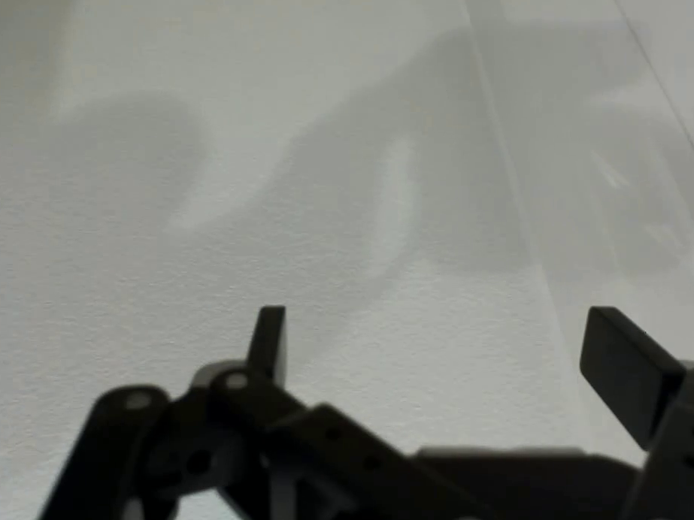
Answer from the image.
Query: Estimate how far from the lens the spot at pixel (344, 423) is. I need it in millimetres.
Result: About 94 mm.
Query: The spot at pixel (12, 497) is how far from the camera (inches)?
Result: About 17.0 in.
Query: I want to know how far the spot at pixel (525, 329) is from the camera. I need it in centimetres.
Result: About 53.9 cm.
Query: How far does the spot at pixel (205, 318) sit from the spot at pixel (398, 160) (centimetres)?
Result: About 29.1 cm.
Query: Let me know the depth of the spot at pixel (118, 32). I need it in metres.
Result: About 0.770 m.
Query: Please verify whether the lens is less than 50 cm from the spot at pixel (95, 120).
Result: No.
